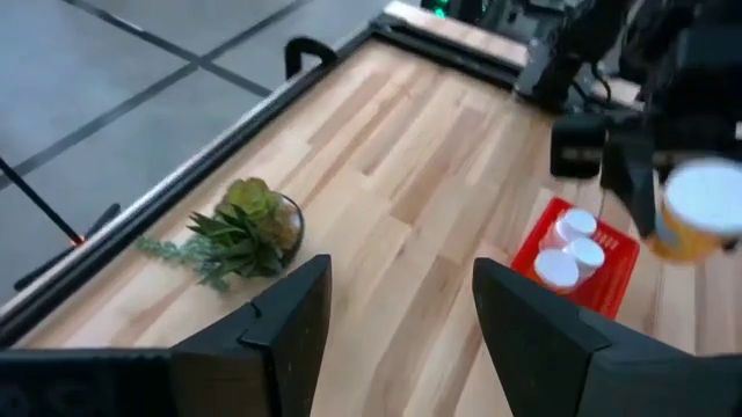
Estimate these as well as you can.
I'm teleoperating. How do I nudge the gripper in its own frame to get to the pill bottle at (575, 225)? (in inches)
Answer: Right: 8.8 in; down: 4.2 in; forward: 12.0 in.
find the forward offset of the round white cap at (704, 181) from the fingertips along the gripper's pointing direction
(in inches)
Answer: ~4.4 in.
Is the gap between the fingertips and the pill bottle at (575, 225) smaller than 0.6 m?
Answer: Yes.
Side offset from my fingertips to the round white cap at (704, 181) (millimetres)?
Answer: Right: 180 mm.
